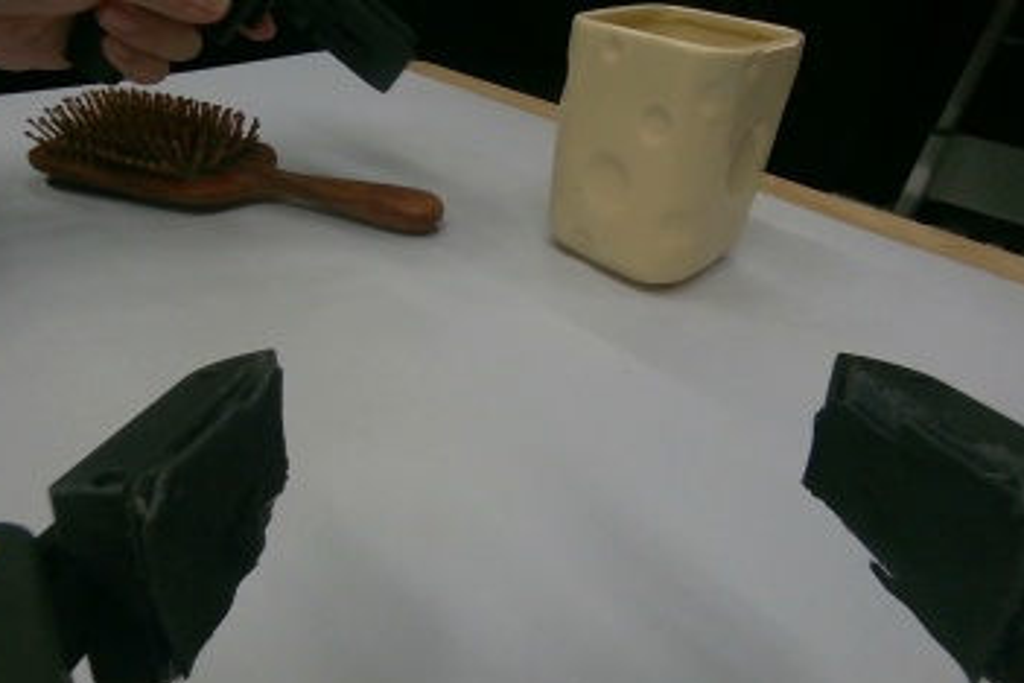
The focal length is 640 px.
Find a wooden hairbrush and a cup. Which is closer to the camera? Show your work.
Wooden hairbrush: at (150, 147), depth ≈ 34.0 cm
Cup: at (678, 77), depth ≈ 24.7 cm
Depths: 24.7 < 34.0
Closer: cup
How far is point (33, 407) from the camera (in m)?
0.22
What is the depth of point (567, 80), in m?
0.28
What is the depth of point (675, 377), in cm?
25.6
